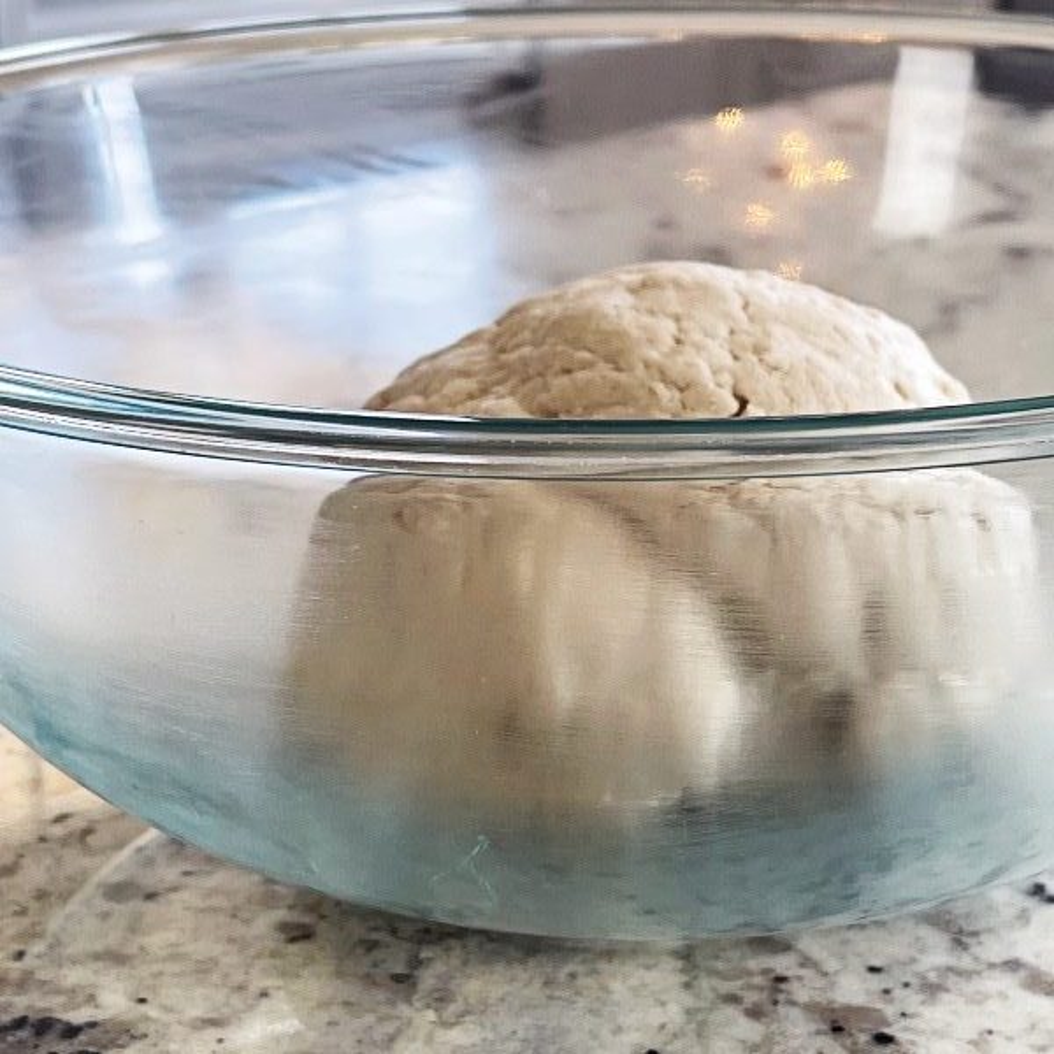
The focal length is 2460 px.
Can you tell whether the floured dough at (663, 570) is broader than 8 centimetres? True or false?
true
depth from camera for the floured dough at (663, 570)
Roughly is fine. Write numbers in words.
forty-four centimetres
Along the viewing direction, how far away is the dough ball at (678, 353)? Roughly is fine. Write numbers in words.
fifty-four centimetres
